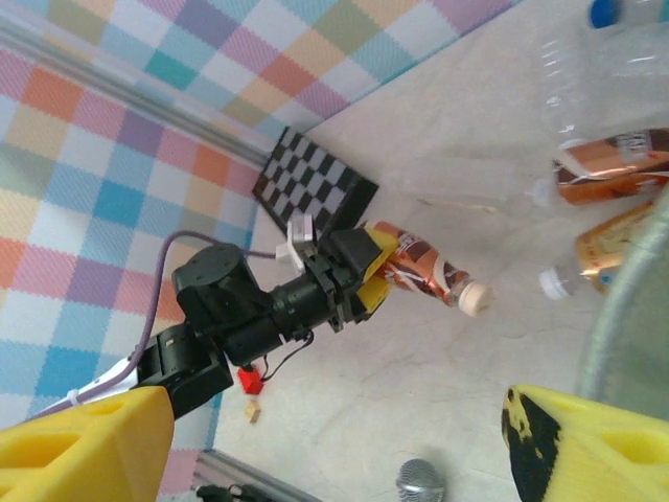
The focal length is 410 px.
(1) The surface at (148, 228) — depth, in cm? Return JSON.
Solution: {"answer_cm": 90.4}
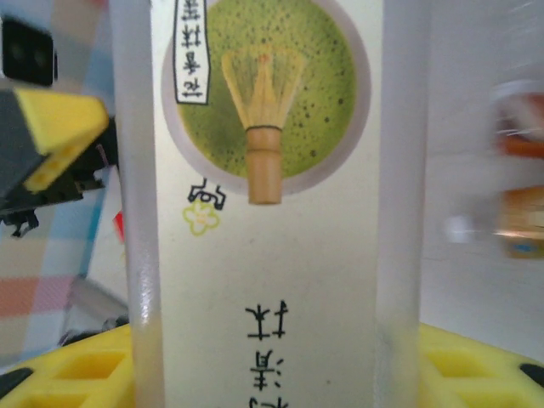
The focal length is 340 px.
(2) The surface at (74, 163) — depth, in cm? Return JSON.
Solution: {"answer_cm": 25.9}
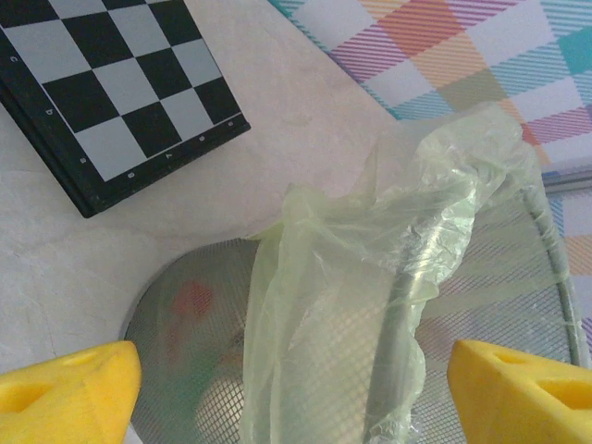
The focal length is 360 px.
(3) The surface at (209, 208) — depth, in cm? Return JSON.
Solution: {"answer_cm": 39.0}
